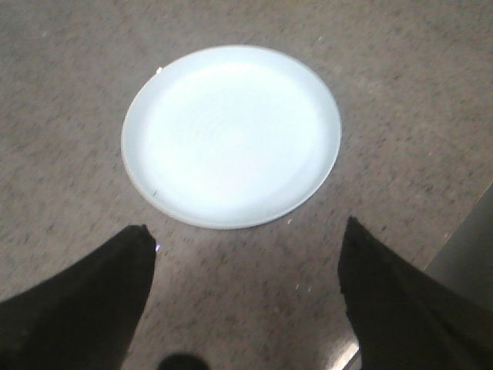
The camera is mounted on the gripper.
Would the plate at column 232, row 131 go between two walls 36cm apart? Yes.
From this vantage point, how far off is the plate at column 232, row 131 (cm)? Roughly 33.6cm from the viewpoint.
